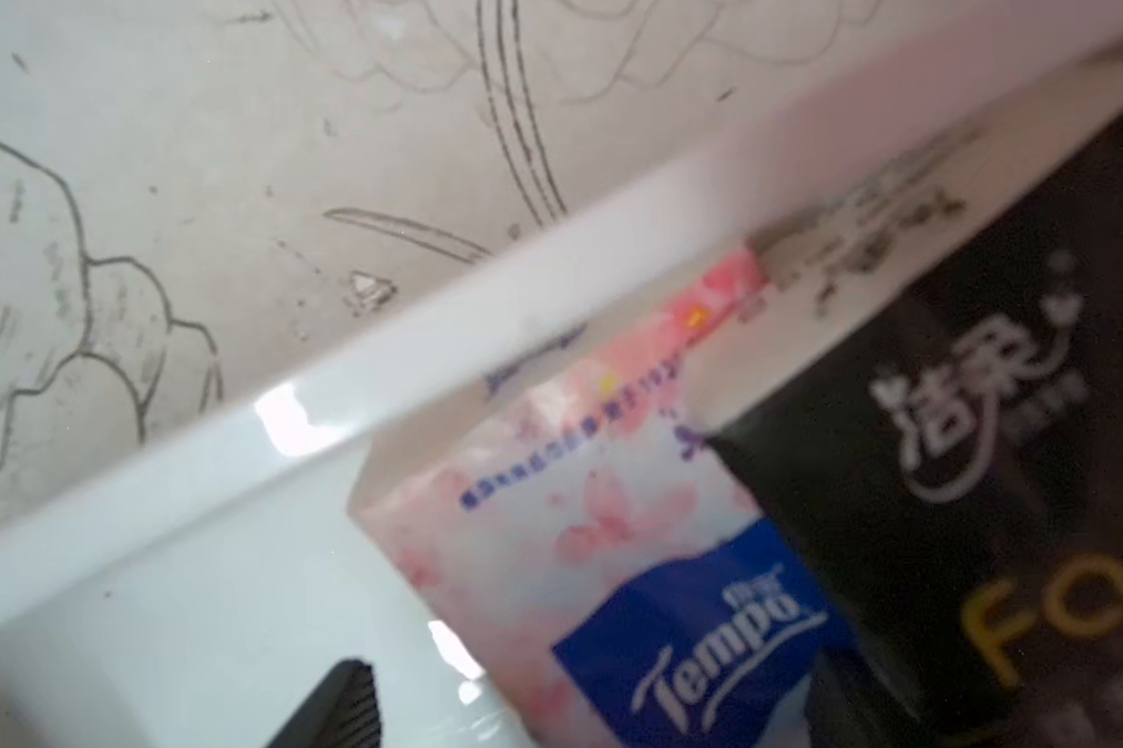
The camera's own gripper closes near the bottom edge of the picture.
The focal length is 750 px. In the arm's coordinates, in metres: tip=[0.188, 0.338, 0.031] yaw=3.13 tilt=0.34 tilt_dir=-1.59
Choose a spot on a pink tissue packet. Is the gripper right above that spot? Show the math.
Pink tissue packet: pixel (492, 488)
Going straight down, the gripper lands at: (601, 602)
Offset right in the picture ≈ -0.012 m
Offset up in the picture ≈ 0.032 m
Picture right, in the arm's axes = (cos(yaw), sin(yaw)) = (cos(3.13), sin(3.13)) = (-1.000, 0.012)
Picture up, in the arm's axes = (-sin(yaw), cos(yaw)) = (-0.012, -1.000)
Move = offset right * picture right + offset up * picture up = -0.012 * (-1.000, 0.012) + 0.032 * (-0.012, -1.000) = (0.012, -0.032) m
New position = tip + move = (0.188, 0.338) + (0.012, -0.032) = (0.200, 0.306) m
Length of the move = sqrt(0.012^2 + (-0.032)^2) = 0.034 m
Lined up (within 0.02 m)? 0.034 >= 0.02, so no
